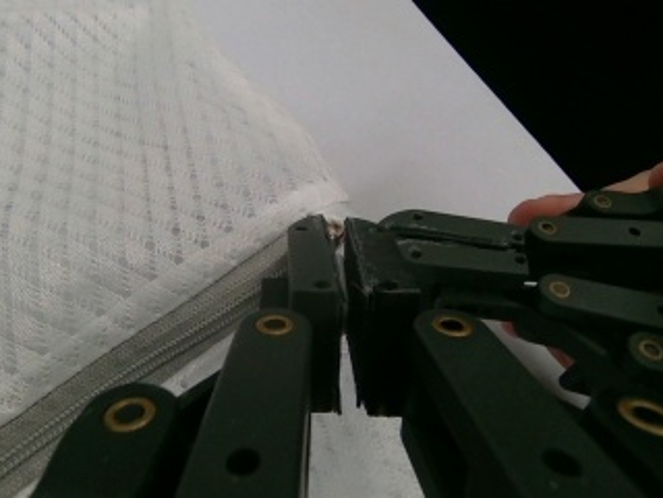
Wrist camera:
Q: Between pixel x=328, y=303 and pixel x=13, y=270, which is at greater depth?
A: Pixel x=13, y=270
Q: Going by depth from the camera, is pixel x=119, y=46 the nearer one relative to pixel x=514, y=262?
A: No
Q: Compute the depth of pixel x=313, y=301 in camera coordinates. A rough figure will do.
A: 0.08 m
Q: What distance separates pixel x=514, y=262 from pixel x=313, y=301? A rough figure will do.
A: 0.07 m
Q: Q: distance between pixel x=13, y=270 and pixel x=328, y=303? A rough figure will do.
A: 0.09 m
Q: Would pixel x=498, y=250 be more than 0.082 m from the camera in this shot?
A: Yes
